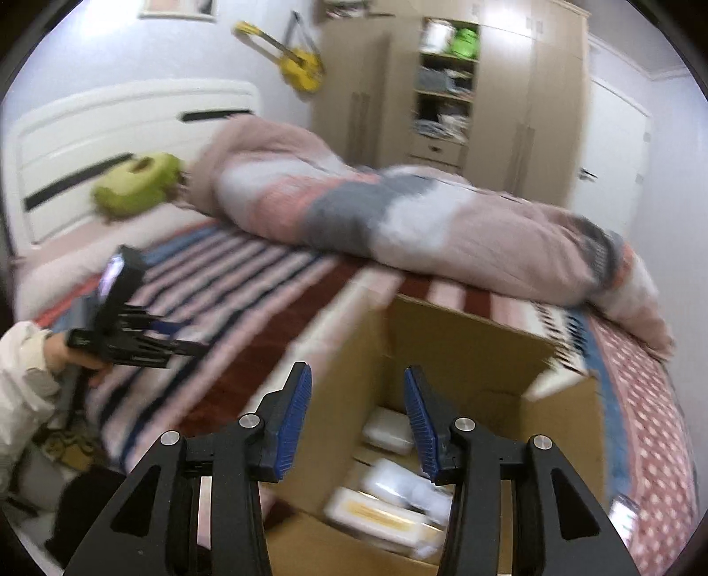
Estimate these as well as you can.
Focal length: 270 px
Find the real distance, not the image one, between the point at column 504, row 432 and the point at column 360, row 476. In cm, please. 14.9
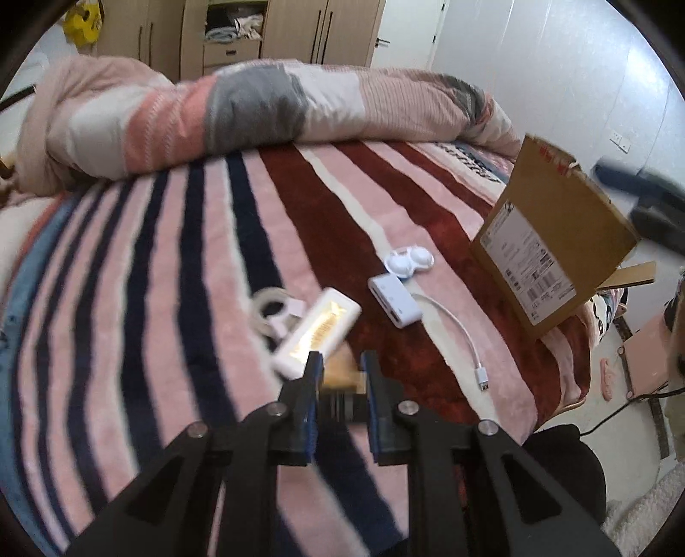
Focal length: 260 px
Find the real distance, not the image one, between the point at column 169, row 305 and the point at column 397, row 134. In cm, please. 60.2
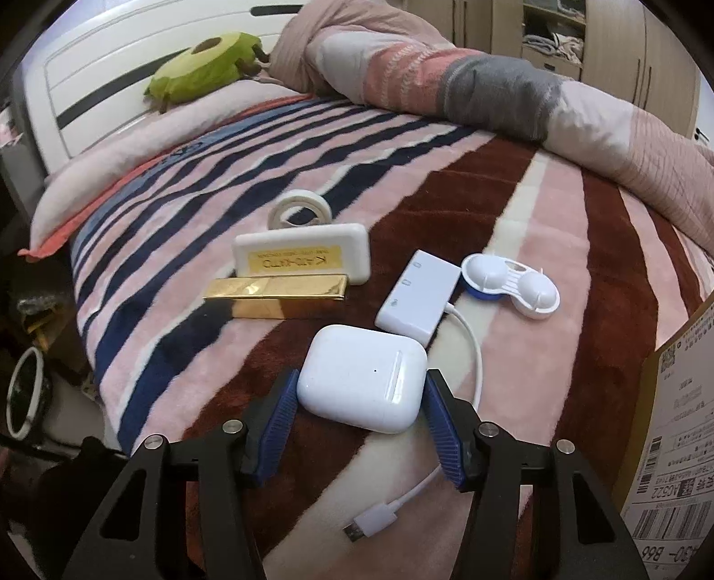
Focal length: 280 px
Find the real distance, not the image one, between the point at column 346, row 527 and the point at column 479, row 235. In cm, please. 18.7
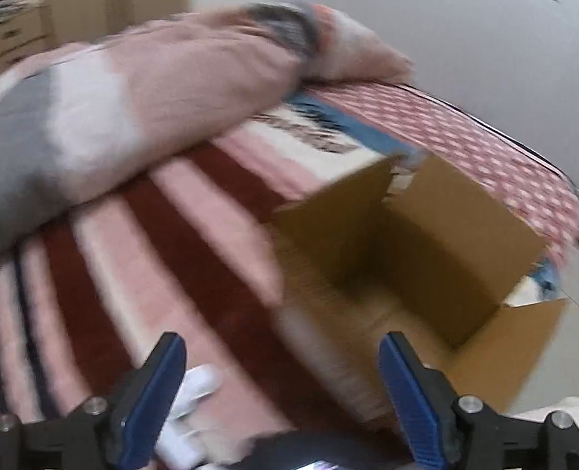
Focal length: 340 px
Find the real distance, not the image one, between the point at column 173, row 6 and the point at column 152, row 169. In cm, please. 175.3
